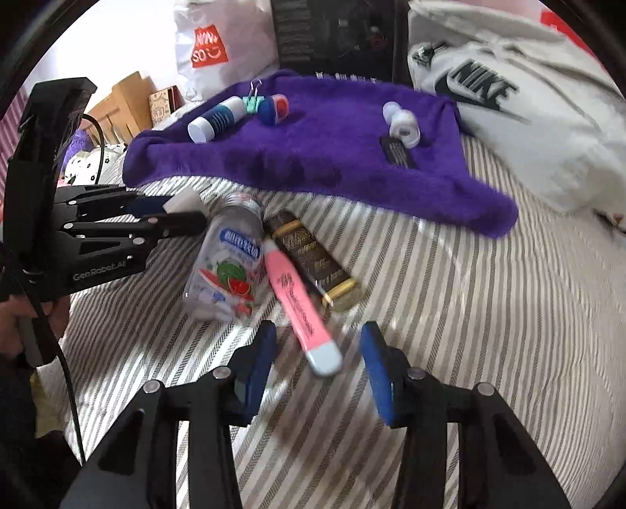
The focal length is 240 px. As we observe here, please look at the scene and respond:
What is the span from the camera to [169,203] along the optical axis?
6.23 inches

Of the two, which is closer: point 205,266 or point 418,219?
point 205,266

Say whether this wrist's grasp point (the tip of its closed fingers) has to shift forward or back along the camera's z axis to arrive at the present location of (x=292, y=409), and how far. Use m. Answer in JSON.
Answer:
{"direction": "back", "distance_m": 0.024}

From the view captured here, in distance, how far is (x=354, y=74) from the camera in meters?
0.306

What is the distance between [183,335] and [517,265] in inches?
9.35

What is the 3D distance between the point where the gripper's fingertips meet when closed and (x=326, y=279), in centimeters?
3.0

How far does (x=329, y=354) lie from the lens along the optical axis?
11.0 centimetres

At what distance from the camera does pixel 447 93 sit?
0.701 ft

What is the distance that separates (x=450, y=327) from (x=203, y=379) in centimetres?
12.6

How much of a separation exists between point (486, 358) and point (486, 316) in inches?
1.04

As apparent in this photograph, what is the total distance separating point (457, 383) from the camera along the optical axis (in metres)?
0.104

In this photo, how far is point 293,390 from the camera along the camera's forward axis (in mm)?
111

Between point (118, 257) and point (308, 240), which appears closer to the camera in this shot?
point (118, 257)

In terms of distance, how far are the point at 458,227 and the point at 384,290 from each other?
0.079m

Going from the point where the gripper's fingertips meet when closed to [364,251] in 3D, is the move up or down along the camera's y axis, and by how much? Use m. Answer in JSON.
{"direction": "up", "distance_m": 0.046}

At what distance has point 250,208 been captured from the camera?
14.3cm

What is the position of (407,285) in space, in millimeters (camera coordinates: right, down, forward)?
(54, 11, 137)

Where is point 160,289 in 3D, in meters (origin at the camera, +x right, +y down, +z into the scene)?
(-0.114, 0.017, 0.147)

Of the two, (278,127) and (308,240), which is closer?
(308,240)

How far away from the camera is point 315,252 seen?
0.143 m

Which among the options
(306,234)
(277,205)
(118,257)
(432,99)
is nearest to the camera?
(118,257)

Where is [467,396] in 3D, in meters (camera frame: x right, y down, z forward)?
(0.052, 0.046, 0.064)

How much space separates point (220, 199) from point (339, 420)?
187 millimetres

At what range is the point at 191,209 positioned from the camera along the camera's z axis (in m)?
0.162

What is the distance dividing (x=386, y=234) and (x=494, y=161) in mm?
191

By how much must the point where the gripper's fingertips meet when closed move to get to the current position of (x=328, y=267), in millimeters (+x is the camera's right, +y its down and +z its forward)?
(5, -36, 8)

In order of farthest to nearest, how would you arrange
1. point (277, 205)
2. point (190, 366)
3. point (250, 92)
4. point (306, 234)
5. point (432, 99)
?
1. point (250, 92)
2. point (432, 99)
3. point (277, 205)
4. point (306, 234)
5. point (190, 366)
